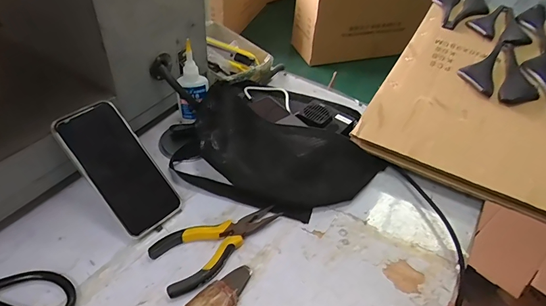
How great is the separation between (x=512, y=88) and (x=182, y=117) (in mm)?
601

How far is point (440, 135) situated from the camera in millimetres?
586

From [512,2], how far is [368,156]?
1.055m

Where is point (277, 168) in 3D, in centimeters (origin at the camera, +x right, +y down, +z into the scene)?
(0.5, 2.0, 48.7)

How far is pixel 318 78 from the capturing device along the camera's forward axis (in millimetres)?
2481

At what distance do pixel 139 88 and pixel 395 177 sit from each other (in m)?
0.378

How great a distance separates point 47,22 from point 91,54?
0.272ft

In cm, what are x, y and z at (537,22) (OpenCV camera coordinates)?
(60.5, -29.9, 87.6)

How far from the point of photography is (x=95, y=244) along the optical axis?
432 millimetres

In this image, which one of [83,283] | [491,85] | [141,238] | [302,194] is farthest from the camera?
[491,85]

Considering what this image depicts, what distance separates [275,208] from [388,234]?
0.143 meters

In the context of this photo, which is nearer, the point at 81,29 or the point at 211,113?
the point at 81,29

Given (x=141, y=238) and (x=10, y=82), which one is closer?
(x=141, y=238)

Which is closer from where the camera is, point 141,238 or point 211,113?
point 141,238

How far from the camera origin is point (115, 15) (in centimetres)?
43.7

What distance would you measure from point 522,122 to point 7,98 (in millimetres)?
749

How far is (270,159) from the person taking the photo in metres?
0.488

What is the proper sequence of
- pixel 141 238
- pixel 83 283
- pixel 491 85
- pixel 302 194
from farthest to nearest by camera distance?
pixel 491 85, pixel 302 194, pixel 141 238, pixel 83 283

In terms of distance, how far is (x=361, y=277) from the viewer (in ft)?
1.397

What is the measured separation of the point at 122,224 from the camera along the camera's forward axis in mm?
429

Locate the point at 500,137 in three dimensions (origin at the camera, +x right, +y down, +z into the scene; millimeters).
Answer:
(349, -24, 585)

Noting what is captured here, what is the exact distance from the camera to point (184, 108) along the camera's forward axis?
1.899ft

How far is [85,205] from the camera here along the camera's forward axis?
1.534 feet
